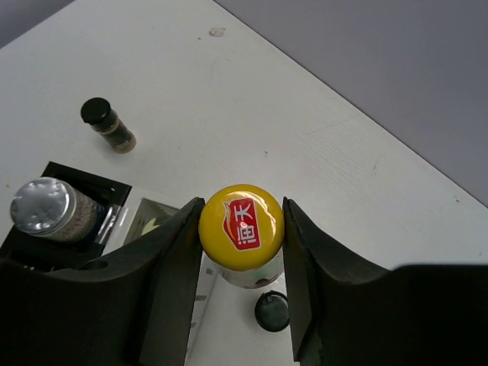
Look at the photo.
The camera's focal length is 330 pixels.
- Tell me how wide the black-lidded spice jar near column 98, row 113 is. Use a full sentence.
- The width across the black-lidded spice jar near column 98, row 113 works out to 0.034 m.
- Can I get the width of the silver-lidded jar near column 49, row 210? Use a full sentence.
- The breadth of the silver-lidded jar near column 49, row 210 is about 0.058 m.
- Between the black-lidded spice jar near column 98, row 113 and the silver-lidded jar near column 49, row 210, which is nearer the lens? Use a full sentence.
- Measured from the camera, the closer of the silver-lidded jar near column 49, row 210 and the black-lidded spice jar near column 98, row 113 is the silver-lidded jar.
